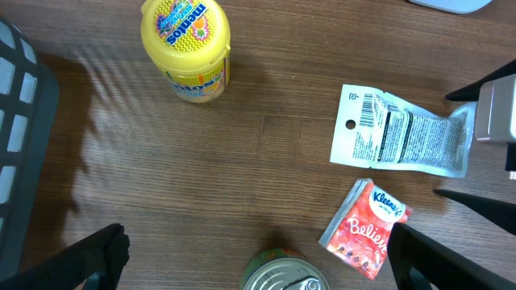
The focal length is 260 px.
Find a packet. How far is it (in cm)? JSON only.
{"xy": [357, 233], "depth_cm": 22.2}
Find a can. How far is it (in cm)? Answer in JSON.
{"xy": [185, 24], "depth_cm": 16.1}
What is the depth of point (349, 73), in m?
0.27
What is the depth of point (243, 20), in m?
0.27
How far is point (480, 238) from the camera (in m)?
0.27
